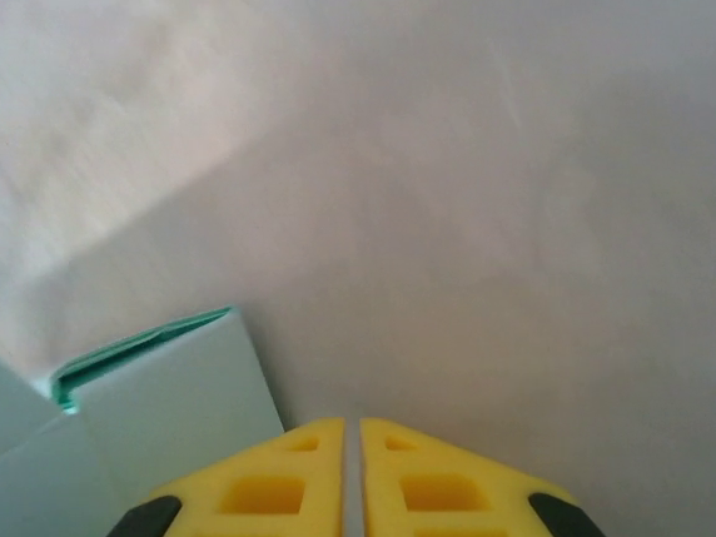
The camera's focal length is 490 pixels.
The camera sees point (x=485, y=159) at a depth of 0.080 m.
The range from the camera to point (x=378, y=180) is 0.090 m.
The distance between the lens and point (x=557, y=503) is 0.062 m.
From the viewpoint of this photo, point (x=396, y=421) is 0.099 m away.
